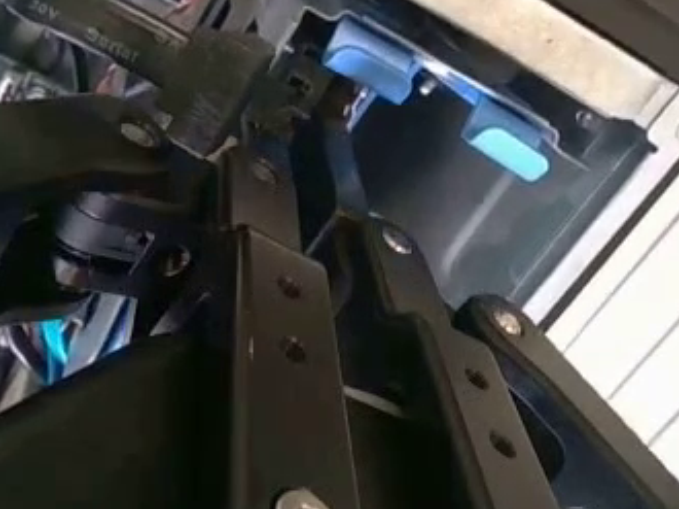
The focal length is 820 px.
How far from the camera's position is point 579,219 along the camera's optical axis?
0.167 m

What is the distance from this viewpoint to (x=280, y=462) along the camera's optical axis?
71mm

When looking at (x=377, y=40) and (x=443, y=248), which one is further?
(x=443, y=248)

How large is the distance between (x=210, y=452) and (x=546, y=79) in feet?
0.309

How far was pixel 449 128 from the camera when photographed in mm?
226

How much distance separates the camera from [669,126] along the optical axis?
149 millimetres

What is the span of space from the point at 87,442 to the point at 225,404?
0.041ft

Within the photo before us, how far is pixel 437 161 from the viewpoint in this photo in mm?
226

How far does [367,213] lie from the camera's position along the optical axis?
130mm

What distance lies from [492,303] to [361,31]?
0.055m

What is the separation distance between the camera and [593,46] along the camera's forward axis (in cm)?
13.8

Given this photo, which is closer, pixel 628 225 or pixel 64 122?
pixel 64 122

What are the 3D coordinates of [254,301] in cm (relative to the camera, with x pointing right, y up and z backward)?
(-0.9, -0.5, -8.8)

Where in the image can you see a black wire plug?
(212,81)

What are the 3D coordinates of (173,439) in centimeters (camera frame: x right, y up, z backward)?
(-1.6, -1.7, -7.7)

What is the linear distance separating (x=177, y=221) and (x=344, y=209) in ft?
0.103

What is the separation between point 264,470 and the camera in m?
0.069

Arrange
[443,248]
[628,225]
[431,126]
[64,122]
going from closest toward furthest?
1. [64,122]
2. [628,225]
3. [443,248]
4. [431,126]
